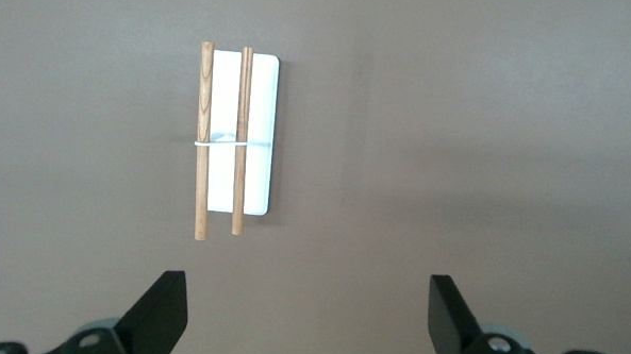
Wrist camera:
- The rack seen at [242, 138], left of the hand or right of it?
- Left.
- I'd like the distance from the camera to the rack seen at [242, 138].
- Around 52.0 cm.
